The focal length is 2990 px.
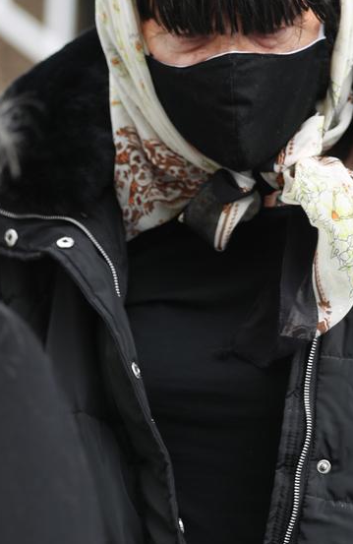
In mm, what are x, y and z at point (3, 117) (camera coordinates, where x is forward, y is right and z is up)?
(4491, -260, 232)

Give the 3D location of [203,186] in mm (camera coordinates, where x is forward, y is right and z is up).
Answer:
(4407, 39, 126)

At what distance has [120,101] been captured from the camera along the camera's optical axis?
15.0 ft

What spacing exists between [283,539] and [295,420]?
163 millimetres

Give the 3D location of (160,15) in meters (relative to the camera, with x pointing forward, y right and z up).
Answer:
(4.17, -0.02, 0.36)

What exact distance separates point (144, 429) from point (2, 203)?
458 millimetres

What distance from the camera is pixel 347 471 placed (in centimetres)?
404

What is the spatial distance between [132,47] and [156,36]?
0.31 ft

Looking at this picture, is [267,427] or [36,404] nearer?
[36,404]

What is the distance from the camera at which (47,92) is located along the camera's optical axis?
15.2ft

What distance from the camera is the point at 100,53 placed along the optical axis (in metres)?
4.71

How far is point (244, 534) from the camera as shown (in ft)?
14.0

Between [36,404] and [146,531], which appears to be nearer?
[36,404]

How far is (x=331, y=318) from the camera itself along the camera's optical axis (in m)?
4.06

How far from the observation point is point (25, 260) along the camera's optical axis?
436 cm

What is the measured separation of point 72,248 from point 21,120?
0.39 metres

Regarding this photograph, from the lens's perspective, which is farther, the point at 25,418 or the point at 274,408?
the point at 274,408

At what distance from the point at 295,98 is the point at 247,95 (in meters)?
0.14

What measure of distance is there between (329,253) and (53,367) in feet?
1.49

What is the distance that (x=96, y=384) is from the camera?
4309 millimetres

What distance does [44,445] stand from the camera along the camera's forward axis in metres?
2.78
